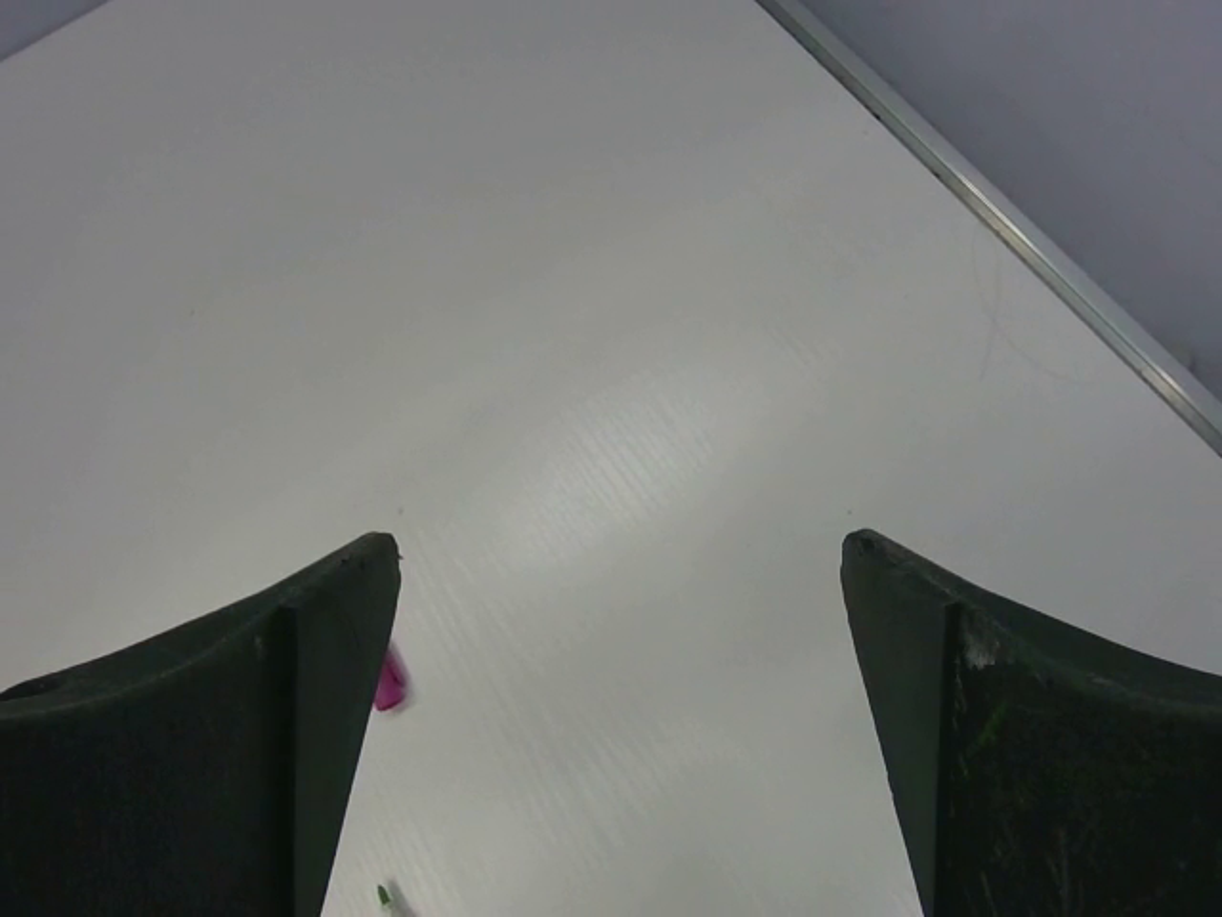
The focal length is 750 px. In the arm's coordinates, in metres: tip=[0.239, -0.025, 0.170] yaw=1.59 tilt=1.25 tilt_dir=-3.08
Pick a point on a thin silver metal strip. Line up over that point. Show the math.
Thin silver metal strip: at (1177, 386)
Going straight down, the gripper lands at: (678, 647)
Error right in the picture ≈ 0.212 m
Error up in the picture ≈ 0.102 m
Picture right, in the arm's axes = (cos(yaw), sin(yaw)) = (cos(1.59), sin(1.59)) = (-0.019, 1.000)
Picture up, in the arm's axes = (-sin(yaw), cos(yaw)) = (-1.000, -0.019)
Move = error right × picture right + error up × picture up = 0.212 × (-0.019, 1.000) + 0.102 × (-1.000, -0.019) = (-0.106, 0.210) m
Target = tip + move = (0.239, -0.025) + (-0.106, 0.210) = (0.133, 0.185) m
Distance to move = √((-0.106)² + 0.210²) = 0.235 m
Lined up already (within 0.02 m)? 0.235 ≥ 0.02, so no
